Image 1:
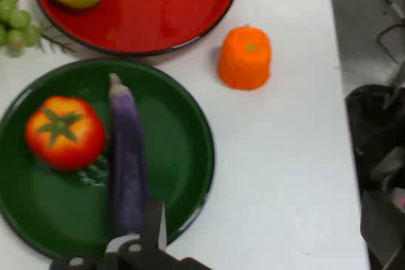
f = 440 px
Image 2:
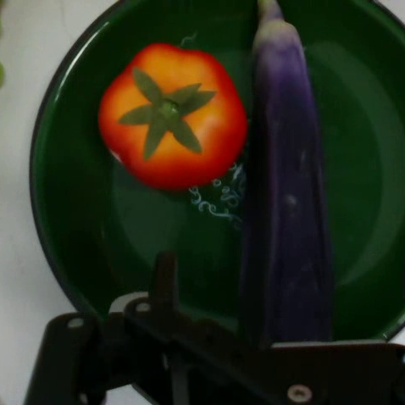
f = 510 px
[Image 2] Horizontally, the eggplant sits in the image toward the right.
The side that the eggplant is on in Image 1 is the left.
